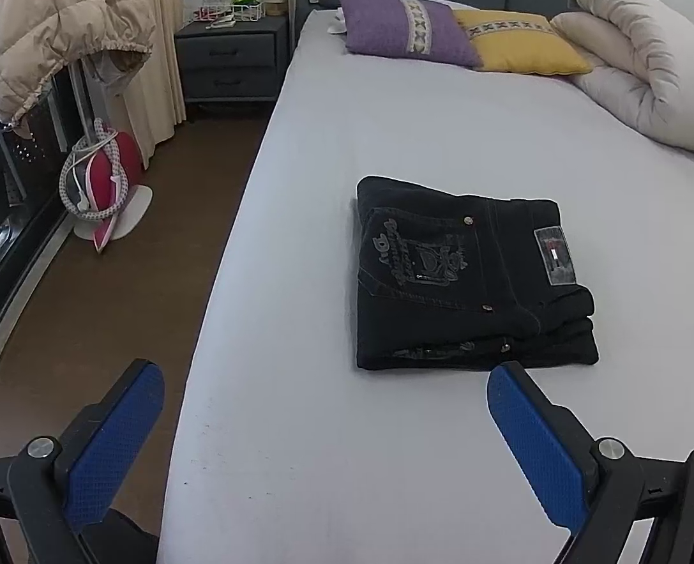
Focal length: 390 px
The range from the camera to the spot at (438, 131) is 65 centimetres.
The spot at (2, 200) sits 94 centimetres from the camera.
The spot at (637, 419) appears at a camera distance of 30 centimetres.
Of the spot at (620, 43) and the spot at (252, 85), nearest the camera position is the spot at (620, 43).
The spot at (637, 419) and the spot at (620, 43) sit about 117 centimetres from each other.
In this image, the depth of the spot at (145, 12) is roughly 83 centimetres.
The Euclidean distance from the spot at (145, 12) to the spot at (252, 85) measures 71 centimetres.
